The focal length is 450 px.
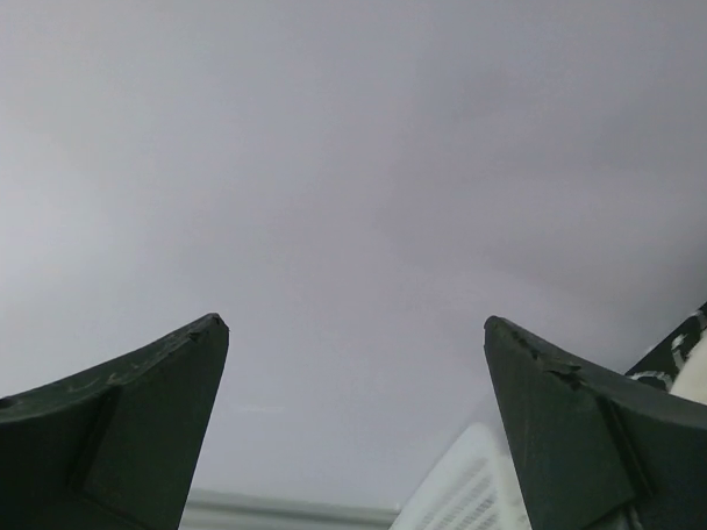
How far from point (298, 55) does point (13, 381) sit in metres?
0.32

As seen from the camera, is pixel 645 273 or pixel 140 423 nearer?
pixel 140 423

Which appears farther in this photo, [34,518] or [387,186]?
[387,186]

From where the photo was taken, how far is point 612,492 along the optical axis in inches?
2.92

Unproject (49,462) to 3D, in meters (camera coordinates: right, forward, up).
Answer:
(-0.045, 0.067, -0.029)

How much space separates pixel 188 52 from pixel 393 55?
77mm

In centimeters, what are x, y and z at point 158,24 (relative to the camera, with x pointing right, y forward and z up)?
(-7.1, 16.5, 8.7)

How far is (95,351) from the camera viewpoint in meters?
0.30

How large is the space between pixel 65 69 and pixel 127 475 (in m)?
0.16

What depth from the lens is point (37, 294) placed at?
0.27 meters

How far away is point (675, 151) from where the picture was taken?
201 millimetres

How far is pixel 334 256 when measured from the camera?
0.24m

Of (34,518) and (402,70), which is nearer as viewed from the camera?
(34,518)

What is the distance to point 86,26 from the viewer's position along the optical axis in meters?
0.17

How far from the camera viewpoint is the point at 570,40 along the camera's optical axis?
0.552ft

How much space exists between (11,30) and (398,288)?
0.20 metres

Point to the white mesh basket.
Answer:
(470, 496)

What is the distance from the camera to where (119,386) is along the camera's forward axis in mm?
86
